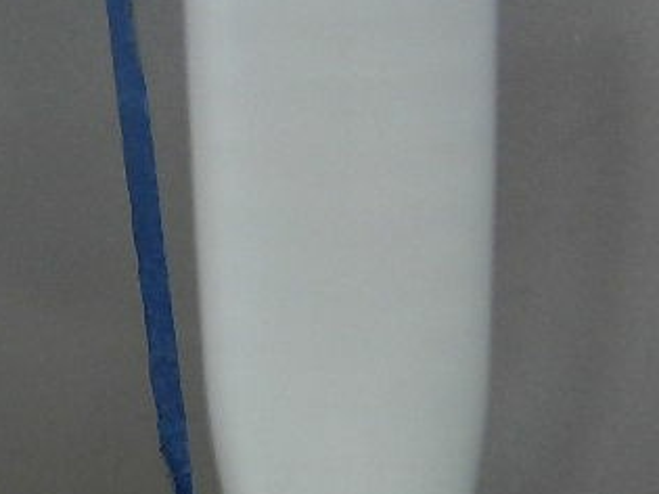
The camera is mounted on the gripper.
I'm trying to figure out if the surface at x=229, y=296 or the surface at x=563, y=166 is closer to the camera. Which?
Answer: surface at x=229, y=296
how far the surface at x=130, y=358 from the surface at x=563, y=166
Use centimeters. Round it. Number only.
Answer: 15
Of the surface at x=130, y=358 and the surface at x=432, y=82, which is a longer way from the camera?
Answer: surface at x=130, y=358
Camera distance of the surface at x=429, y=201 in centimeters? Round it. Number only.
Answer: 12
